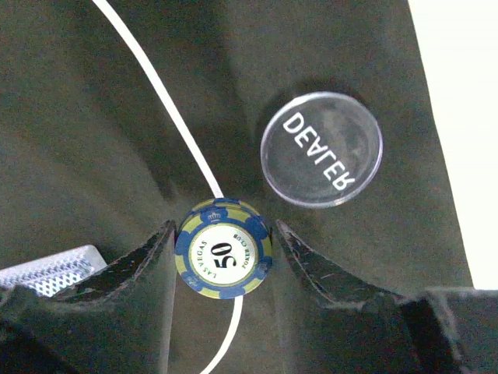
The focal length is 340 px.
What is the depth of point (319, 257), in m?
0.099
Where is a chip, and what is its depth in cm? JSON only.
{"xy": [223, 247], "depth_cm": 13.4}
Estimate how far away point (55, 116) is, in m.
0.144
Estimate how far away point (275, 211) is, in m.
0.161
